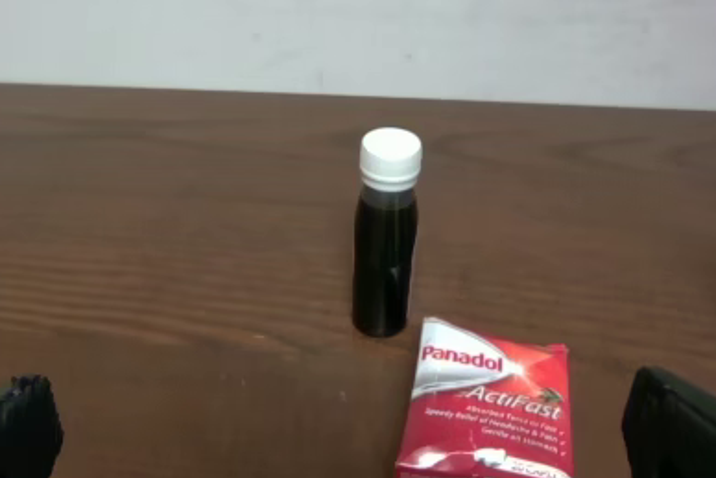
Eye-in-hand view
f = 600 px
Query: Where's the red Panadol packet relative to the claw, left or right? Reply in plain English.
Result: For the red Panadol packet, it's right.
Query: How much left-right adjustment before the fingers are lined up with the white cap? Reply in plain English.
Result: Should be 3.0 centimeters right.
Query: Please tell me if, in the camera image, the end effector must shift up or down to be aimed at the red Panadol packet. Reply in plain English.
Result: It has to go down to point at the red Panadol packet.
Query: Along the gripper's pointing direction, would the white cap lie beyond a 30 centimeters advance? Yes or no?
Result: no
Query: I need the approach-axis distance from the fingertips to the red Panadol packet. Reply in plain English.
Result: Around 9.2 centimeters forward.
